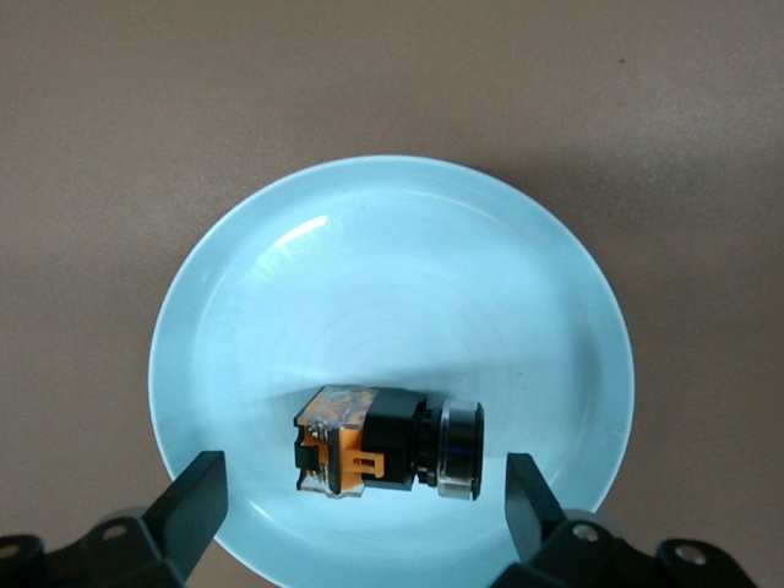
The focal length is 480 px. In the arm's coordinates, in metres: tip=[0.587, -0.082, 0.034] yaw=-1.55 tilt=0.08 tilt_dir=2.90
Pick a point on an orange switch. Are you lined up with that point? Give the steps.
Orange switch: pixel (390, 442)
Where the gripper would land: (366, 473)
Offset right in the picture ≈ 0.008 m
Offset up in the picture ≈ 0.012 m
Picture right, in the arm's axes = (cos(yaw), sin(yaw)) = (cos(-1.55), sin(-1.55)) = (0.021, -1.000)
Picture up, in the arm's axes = (-sin(yaw), cos(yaw)) = (1.000, 0.021)
Move = offset right × picture right + offset up × picture up = 0.008 × (0.021, -1.000) + 0.012 × (1.000, 0.021) = (0.012, -0.008) m
Target = tip + move = (0.587, -0.082) + (0.012, -0.008) = (0.599, -0.090) m
Length of the move = √(0.012² + (-0.008)²) = 0.014 m
Lined up (within 0.02 m)? 0.014 < 0.02, so yes
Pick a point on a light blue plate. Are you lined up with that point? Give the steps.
Light blue plate: pixel (392, 257)
Where the gripper would land: (366, 473)
Offset right in the picture ≈ 0.010 m
Offset up in the picture ≈ 0.074 m
Picture right, in the arm's axes = (cos(yaw), sin(yaw)) = (cos(-1.55), sin(-1.55)) = (0.021, -1.000)
Picture up, in the arm's axes = (-sin(yaw), cos(yaw)) = (1.000, 0.021)
Move = offset right × picture right + offset up × picture up = 0.010 × (0.021, -1.000) + 0.074 × (1.000, 0.021) = (0.074, -0.008) m
Target = tip + move = (0.587, -0.082) + (0.074, -0.008) = (0.661, -0.090) m
Length of the move = √(0.074² + (-0.008)²) = 0.074 m
Lined up (within 0.02 m)? 0.074 ≥ 0.02, so no
